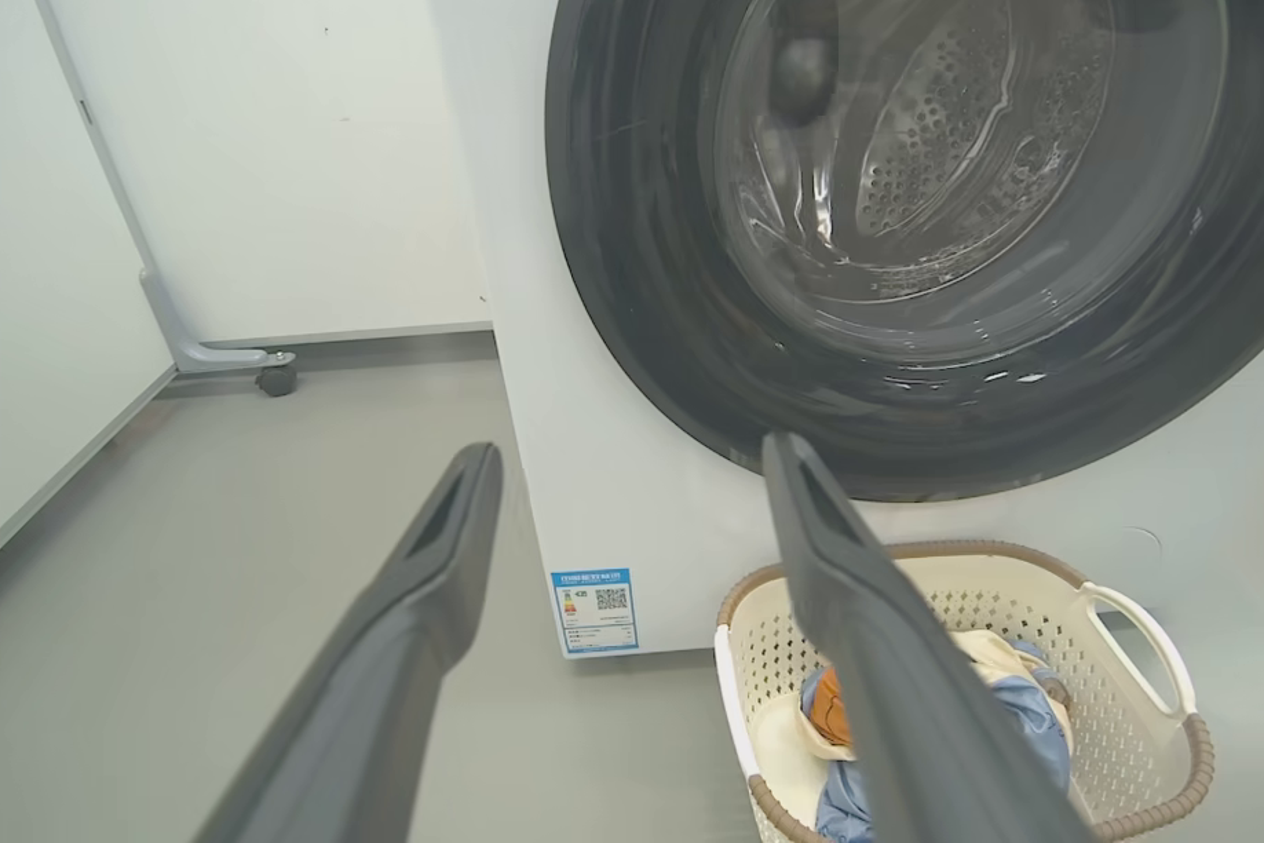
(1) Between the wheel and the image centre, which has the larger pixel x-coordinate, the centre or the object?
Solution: The centre
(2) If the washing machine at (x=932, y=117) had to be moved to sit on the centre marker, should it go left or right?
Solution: Left
